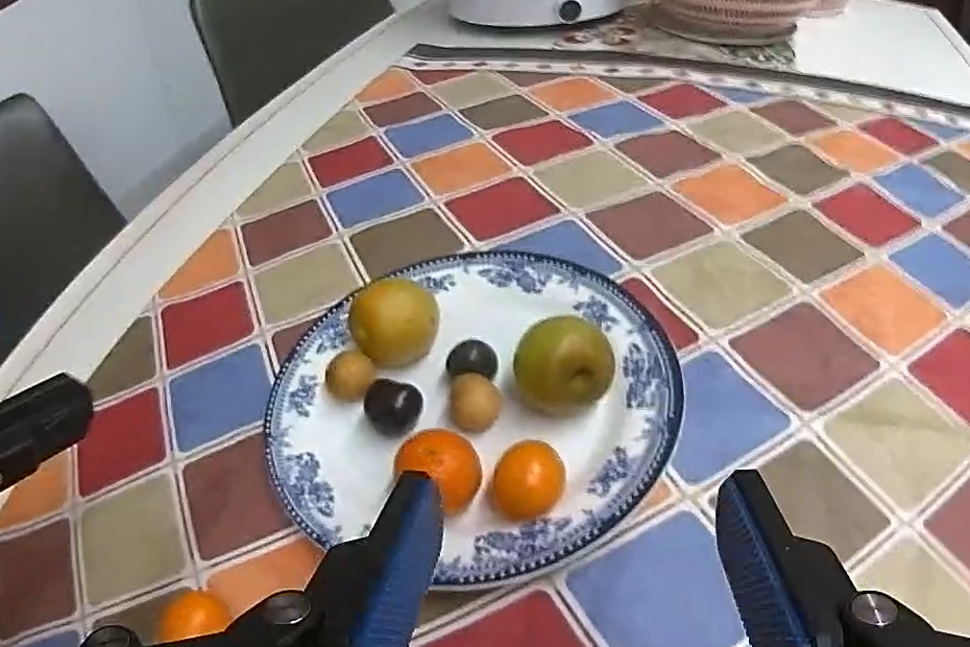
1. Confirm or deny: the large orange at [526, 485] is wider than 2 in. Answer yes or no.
no
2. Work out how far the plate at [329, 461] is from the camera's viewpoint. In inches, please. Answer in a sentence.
The plate at [329, 461] appears at a camera distance of 11.7 in.
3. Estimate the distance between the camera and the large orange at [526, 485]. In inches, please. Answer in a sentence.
The large orange at [526, 485] is at a depth of 10.5 in.
